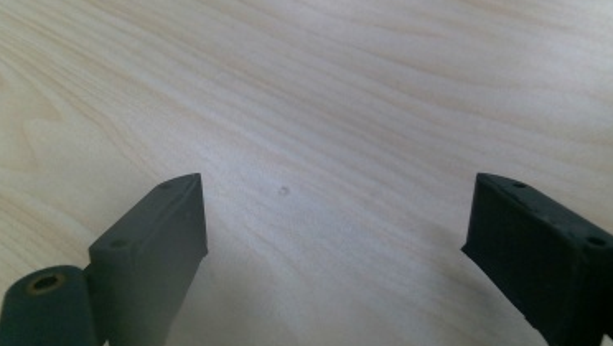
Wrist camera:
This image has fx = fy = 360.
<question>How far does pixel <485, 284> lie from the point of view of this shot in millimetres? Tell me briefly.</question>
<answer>From the lens, pixel <485, 284> is about 112 millimetres away.</answer>
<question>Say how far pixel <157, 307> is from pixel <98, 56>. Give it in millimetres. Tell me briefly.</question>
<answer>The straight-line distance between pixel <157, 307> and pixel <98, 56> is 146 millimetres.</answer>
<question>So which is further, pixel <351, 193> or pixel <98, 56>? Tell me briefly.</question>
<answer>Ranking pixel <351, 193> and pixel <98, 56> by depth, the farther comes out as pixel <98, 56>.</answer>
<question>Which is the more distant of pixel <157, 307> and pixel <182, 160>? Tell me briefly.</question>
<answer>Of pixel <157, 307> and pixel <182, 160>, the one sitting further away is pixel <182, 160>.</answer>
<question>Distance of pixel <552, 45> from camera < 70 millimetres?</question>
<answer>no</answer>
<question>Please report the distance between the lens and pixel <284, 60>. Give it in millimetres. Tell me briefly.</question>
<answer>Pixel <284, 60> is at a depth of 158 millimetres.</answer>
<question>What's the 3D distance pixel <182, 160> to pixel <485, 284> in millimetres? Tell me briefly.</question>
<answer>The real-world distance between pixel <182, 160> and pixel <485, 284> is approximately 115 millimetres.</answer>
